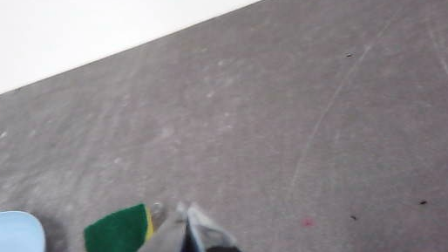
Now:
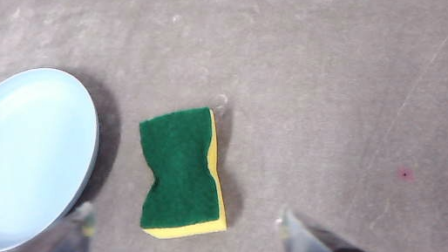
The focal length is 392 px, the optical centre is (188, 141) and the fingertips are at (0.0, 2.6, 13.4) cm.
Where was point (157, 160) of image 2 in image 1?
out of view
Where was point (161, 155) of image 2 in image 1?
[103, 249]
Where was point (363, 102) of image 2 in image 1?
[266, 182]
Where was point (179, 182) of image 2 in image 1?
out of view
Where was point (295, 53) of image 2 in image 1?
[210, 163]
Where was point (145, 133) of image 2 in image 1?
[88, 236]
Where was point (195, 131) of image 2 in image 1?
[133, 222]
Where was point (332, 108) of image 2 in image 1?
[244, 191]
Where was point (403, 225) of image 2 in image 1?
out of view
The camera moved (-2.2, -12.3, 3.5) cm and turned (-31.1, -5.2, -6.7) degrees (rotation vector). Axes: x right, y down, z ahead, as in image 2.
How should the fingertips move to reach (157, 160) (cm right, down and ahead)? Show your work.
In image 1: out of view, so can't triangulate
Depth by eye ≈ 33.7 cm
Right of the camera = (x - centre x) × depth / focal length = (157 - 188) × 33.7 / 392 = -2.7 cm
Down from the camera = (y - centre y) × depth / focal length = (160 - 141) × 33.7 / 392 = 1.6 cm
Offset = (right, down, depth) - fingertips = (-2.7, 1.6, 33.7) - (0.0, 2.6, 13.4) = (-2.7, -1.0, 20.3) cm
Between the fingers? no
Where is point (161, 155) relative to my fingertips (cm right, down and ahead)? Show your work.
In image 1: (103, 249)
Lens distortion: small
Corrected for the turn = (103, 249) rotated by (31.1, 5.2, 6.7) degrees = (141, 23)
Parallax in y = 23 - 155 = -132 px
Pixels from centre = 23 - 141 = -118 px
Depth = (focal length × move down - pixels from centre × move ahead) / parallax = (392 × (-12.3) - (-118) × 3.5) / (-132) = (-4821.6 - (-413)) / (-132) = -4408.6 / (-132) = 33.4 cm
Right of the camera = (x - centre x) × depth / focal length = (161 - 188) × 33.4 / 392 = -2.3 cm
Down from the camera = (y - centre y) × depth / focal length = (155 - 141) × 33.4 / 392 = 1.2 cm
Offset = (right, down, depth) - fingertips = (-2.3, 1.2, 33.4) - (0.0, 2.6, 13.4) = (-2.3, -1.4, 20.0) cm
Between the fingers? no
